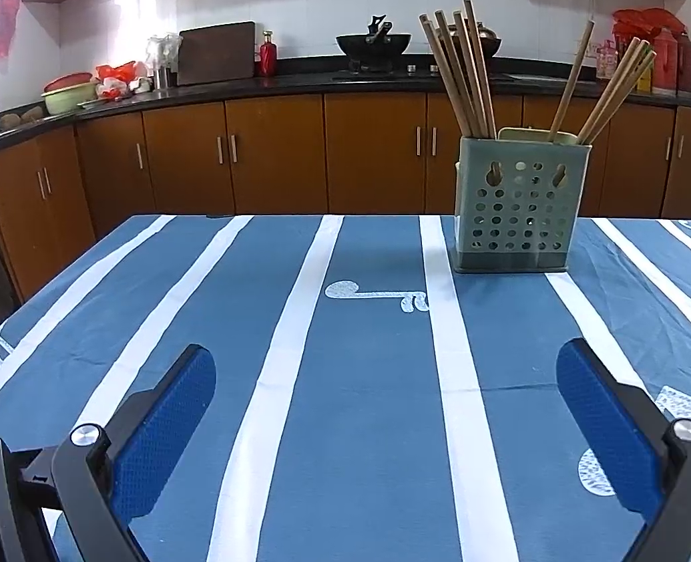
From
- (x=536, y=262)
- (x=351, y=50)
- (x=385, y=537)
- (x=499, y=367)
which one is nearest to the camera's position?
(x=385, y=537)

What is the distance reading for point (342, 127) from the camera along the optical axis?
142.4cm

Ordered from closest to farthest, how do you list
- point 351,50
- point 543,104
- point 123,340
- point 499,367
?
point 499,367 < point 123,340 < point 543,104 < point 351,50

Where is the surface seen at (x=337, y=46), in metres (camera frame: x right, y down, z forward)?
(-0.059, -1.117, 1.754)

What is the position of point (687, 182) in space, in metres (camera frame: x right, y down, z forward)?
(1.619, -0.417, 1.419)

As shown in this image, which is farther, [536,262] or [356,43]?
[356,43]

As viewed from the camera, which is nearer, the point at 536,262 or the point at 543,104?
the point at 536,262

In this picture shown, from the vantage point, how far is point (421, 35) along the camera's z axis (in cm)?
169.9

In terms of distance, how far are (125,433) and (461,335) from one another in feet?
0.96

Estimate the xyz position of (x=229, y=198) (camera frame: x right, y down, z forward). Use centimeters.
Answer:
(-46.6, -31.7, 158.1)

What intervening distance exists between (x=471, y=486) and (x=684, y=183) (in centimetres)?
202.7

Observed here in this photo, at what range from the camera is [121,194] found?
158.9 cm

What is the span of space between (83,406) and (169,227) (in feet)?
1.12

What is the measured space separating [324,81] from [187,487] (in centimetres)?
145.3

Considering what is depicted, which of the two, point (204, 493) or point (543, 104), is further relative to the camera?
point (543, 104)

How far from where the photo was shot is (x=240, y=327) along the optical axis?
1.154 ft

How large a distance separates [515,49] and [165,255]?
196.8 centimetres

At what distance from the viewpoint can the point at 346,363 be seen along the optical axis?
0.31 m

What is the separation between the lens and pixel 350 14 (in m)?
1.67

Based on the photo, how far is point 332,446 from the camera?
24.1 cm

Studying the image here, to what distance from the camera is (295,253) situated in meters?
0.47

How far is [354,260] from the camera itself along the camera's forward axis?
45.3 cm

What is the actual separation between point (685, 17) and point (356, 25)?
184.1 cm
